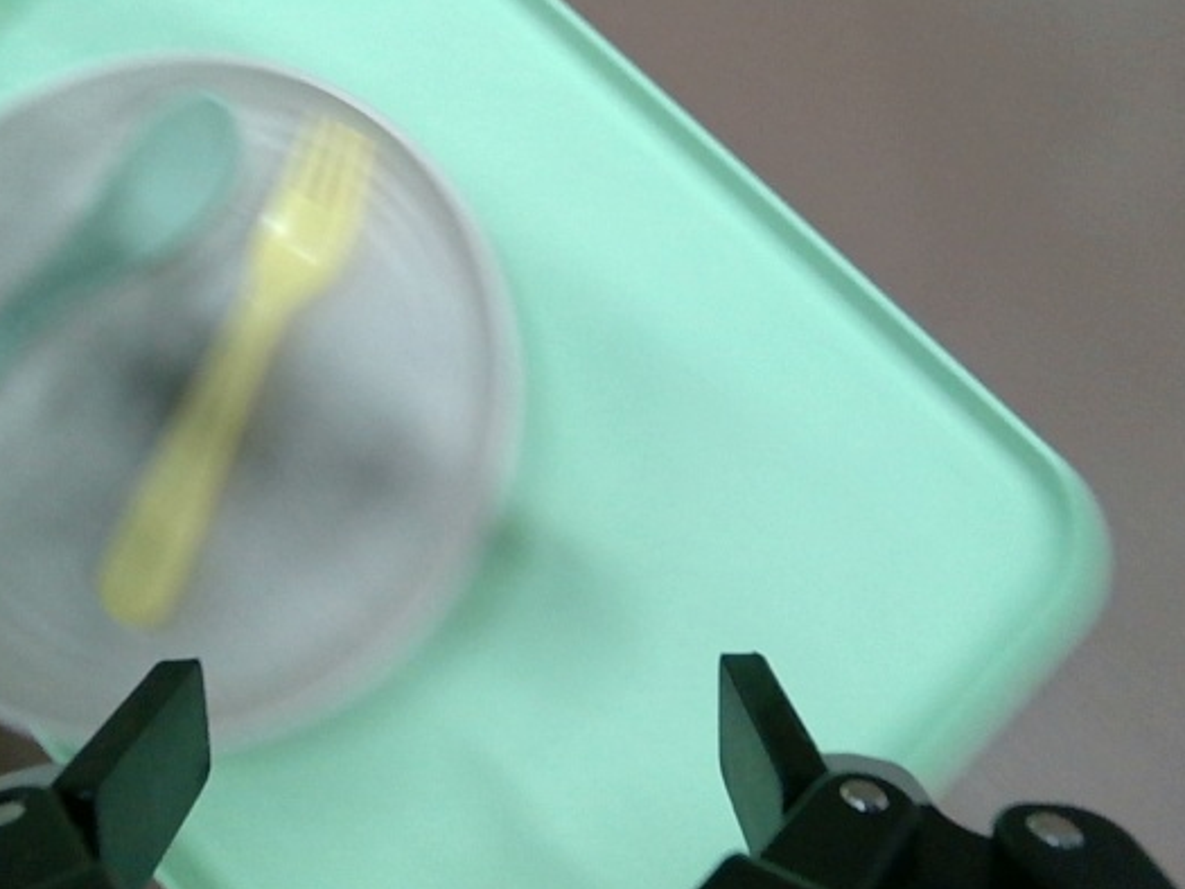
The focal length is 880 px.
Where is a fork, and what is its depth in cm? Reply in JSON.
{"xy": [308, 226], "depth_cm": 26.9}
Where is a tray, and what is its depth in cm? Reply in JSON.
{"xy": [759, 468], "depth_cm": 26.1}
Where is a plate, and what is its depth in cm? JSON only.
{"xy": [369, 474], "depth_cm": 26.3}
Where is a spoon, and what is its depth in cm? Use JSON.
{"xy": [172, 174], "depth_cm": 26.3}
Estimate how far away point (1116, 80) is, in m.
0.277
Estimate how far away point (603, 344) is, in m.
0.268
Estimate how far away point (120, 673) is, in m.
0.253
